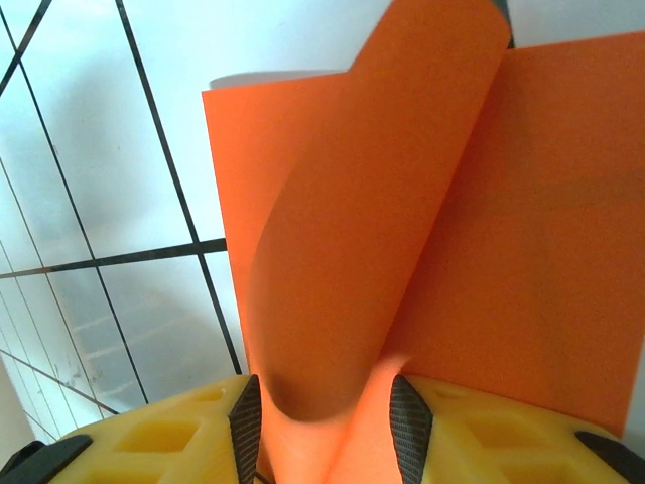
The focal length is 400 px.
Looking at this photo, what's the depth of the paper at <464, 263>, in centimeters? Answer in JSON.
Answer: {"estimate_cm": 7.2}
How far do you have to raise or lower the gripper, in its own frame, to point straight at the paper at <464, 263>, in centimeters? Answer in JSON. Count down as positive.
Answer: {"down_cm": -3.7}
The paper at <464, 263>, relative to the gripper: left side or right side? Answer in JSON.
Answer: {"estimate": "right"}
